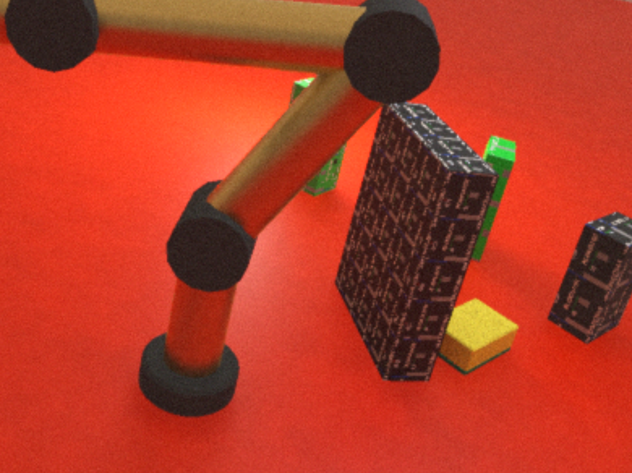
depth of the box seen at (602,276)
Use a full sentence.
=> The range from the camera to the box seen at (602,276) is 109.0 centimeters.
Compute the depth of the sponge seen at (475,337) in camera coordinates. Use a full sentence.
=> The image puts the sponge seen at (475,337) at a depth of 100.6 centimeters.
Point (109,451) or point (470,276), which one's closer? Use a full sentence.
=> Weighing point (470,276) against point (109,451) for camera distance, the nearer is point (109,451).
Is point (402,213) at less than 50 centimeters from the camera? Reply YES or NO.
=> NO
